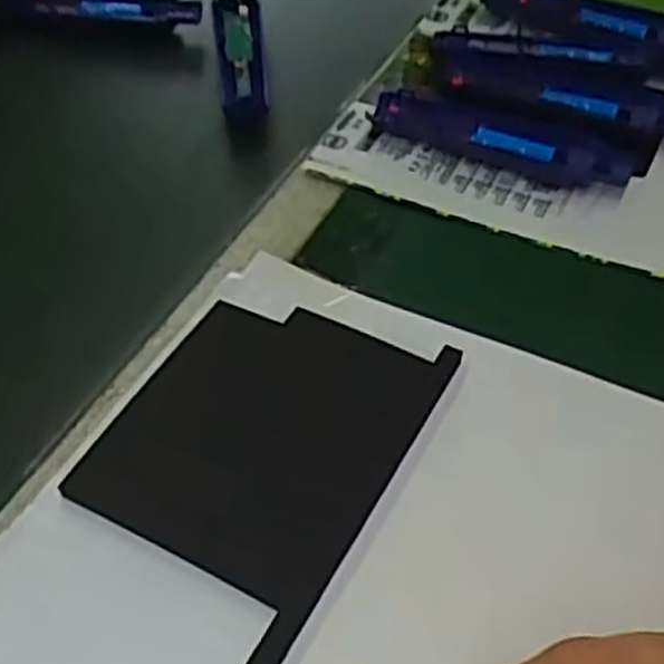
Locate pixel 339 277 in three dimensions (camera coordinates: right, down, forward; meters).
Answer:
(0.004, -0.032, 0.515)

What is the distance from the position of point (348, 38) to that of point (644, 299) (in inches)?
20.57

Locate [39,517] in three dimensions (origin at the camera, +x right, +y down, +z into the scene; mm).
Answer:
(-134, 85, 400)

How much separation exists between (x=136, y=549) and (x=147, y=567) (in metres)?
0.011

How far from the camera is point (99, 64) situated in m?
0.700

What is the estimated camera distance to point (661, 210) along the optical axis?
550mm

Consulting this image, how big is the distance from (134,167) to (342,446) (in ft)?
1.137

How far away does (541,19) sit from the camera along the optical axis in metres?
0.676

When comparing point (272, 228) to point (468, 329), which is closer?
point (468, 329)

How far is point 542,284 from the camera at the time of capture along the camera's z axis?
1.656 feet

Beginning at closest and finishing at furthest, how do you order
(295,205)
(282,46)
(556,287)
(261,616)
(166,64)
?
(261,616) → (556,287) → (295,205) → (166,64) → (282,46)

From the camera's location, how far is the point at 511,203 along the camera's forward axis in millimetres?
556

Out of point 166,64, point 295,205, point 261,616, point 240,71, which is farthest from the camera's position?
point 166,64

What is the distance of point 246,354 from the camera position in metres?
0.457

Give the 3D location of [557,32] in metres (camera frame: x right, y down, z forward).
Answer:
(0.169, -0.224, 0.675)

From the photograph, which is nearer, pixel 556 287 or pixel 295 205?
pixel 556 287

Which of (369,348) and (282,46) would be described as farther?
(282,46)

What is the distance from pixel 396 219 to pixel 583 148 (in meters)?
0.126

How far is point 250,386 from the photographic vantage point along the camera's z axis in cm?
44.7

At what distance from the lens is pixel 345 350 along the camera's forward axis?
0.461m

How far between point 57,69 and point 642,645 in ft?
2.019

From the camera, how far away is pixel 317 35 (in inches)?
36.75

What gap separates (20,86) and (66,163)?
0.228 feet
